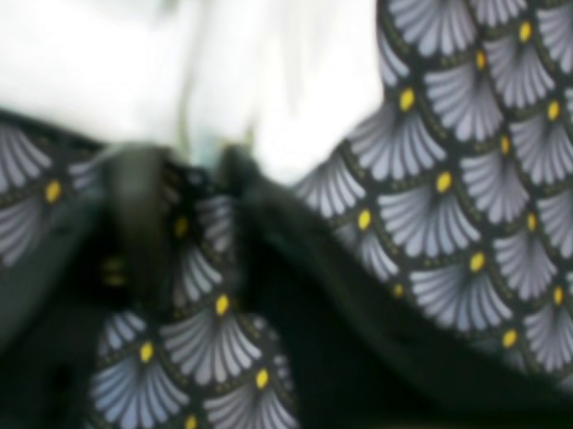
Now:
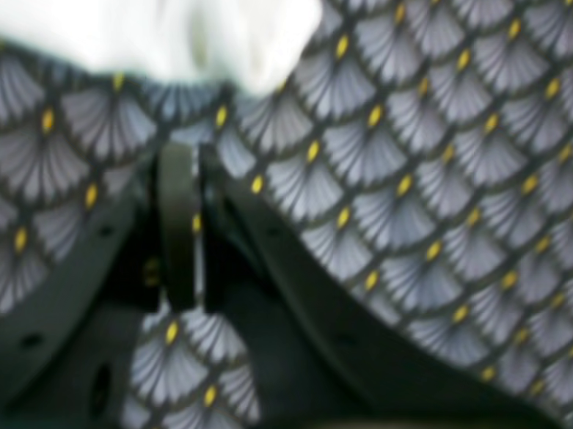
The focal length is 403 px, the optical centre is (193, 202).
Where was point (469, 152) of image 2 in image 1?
[556, 220]
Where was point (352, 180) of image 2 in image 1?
[411, 252]
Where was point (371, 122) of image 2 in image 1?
[439, 188]
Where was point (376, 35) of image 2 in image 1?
[450, 88]
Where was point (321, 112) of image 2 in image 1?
[377, 176]
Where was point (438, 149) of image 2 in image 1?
[516, 219]
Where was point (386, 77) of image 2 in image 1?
[461, 136]
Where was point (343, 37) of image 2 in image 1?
[409, 89]
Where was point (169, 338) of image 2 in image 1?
out of view
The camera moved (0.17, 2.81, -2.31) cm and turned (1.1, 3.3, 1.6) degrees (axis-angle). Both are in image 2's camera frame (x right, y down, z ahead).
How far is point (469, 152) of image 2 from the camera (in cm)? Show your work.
Same point in image 1: (556, 220)
Lens distortion: small
Without the rotation = (556, 220) rotated by (-1.1, -3.3, -1.6) degrees = (517, 217)
Disparity in y = 217 - 152 = 65 px
Pixels from centre = 217 - 202 = 15 px
Depth = (focal length * move down - pixels from centre * move ahead) / disparity = (403 * 2.81 - 15 * (-2.31)) / 65 = (1132.43 - (-34.65)) / 65 = 1167.08 / 65 = 18.0 cm
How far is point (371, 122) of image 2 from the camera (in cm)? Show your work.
Same point in image 1: (439, 188)
Lens distortion: small
Without the rotation = (439, 188) rotated by (-1.1, -3.3, -1.6) degrees = (408, 190)
Disparity in y = 190 - 122 = 68 px
Pixels from centre = 190 - 202 = -12 px
Depth = (focal length * move down - pixels from centre * move ahead) / disparity = (403 * 2.81 - (-12) * (-2.31)) / 68 = (1132.43 - 27.72) / 68 = 1104.71 / 68 = 16.2 cm
